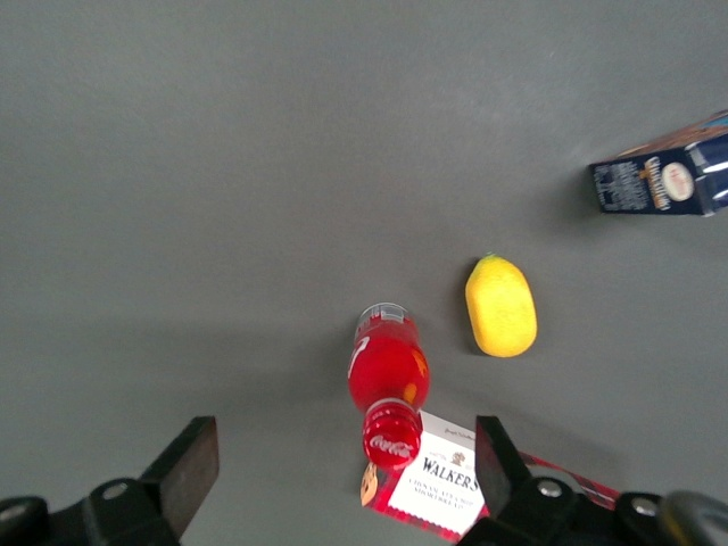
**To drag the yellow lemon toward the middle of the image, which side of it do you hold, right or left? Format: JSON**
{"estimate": "left"}

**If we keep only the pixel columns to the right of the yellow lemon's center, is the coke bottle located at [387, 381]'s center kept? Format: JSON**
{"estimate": "no"}

